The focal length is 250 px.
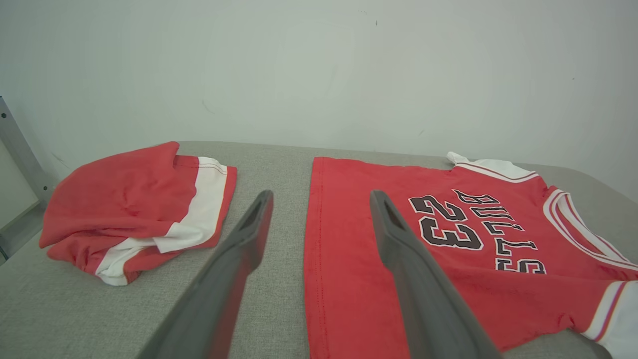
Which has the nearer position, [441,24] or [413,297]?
[413,297]

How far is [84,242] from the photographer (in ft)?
0.66

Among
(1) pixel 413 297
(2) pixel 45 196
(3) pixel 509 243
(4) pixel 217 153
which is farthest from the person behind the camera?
(2) pixel 45 196

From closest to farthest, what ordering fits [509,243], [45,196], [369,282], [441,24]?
[369,282], [509,243], [441,24], [45,196]

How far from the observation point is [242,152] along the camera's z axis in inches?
17.32

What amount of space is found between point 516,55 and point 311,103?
508mm

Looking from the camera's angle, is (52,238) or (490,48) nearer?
(52,238)

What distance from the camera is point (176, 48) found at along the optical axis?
532 mm

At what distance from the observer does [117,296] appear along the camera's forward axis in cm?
20.6

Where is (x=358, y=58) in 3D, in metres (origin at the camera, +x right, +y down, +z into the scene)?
(0.096, -0.262, 0.556)

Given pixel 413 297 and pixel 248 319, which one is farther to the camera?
pixel 248 319

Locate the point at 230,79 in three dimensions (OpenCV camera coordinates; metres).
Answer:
(-0.204, -0.219, 0.568)

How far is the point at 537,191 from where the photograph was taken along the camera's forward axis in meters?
0.39

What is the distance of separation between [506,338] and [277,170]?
32.9 cm

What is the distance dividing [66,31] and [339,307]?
2.534ft

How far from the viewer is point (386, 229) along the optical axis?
0.08 meters

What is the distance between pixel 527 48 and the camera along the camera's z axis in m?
0.55

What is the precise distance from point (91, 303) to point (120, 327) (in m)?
0.04

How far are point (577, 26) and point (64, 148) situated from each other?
4.424 feet

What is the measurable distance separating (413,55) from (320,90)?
0.23 metres

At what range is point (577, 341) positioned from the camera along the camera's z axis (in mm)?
209

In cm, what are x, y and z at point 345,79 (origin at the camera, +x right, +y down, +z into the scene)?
(6.7, -22.2, 57.9)

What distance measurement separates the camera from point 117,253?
21.1 centimetres
